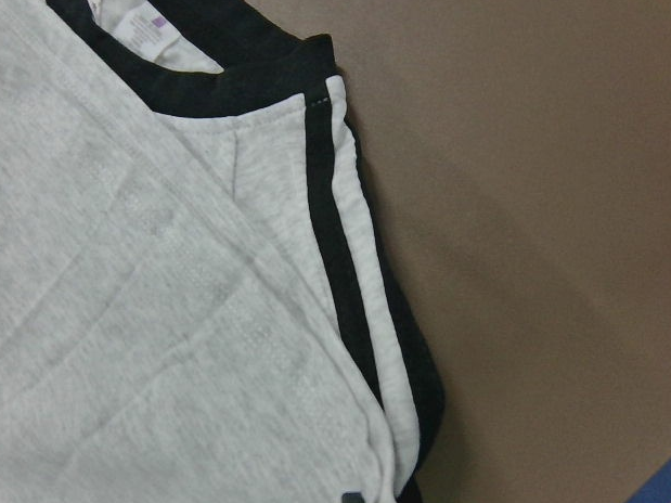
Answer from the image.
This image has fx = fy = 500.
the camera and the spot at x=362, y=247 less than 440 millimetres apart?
yes
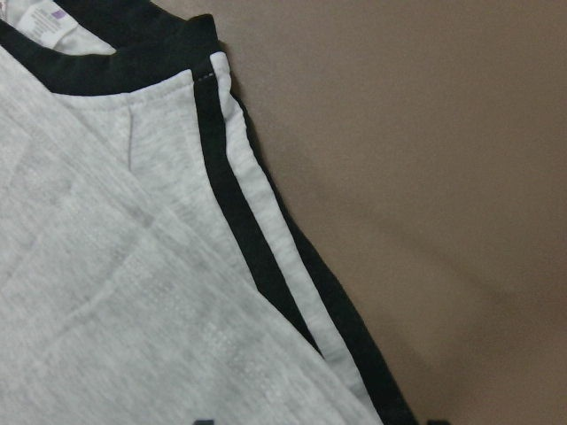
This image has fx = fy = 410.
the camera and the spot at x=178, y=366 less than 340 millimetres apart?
yes
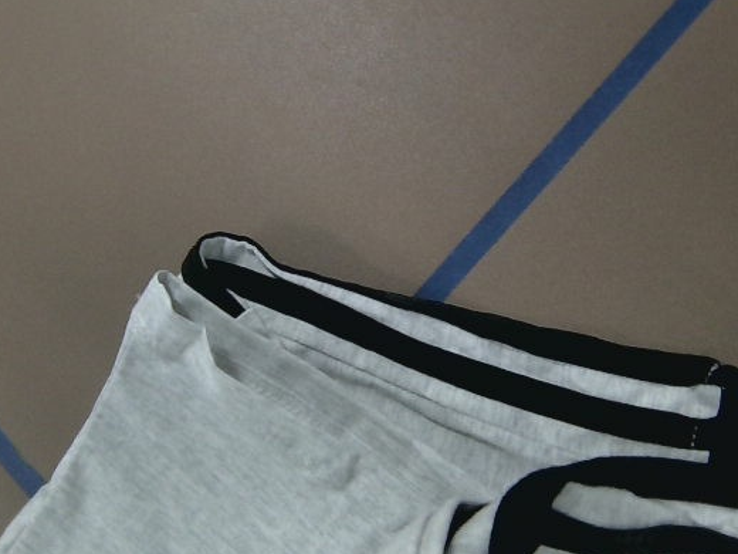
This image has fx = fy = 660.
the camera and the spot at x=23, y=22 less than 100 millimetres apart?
no
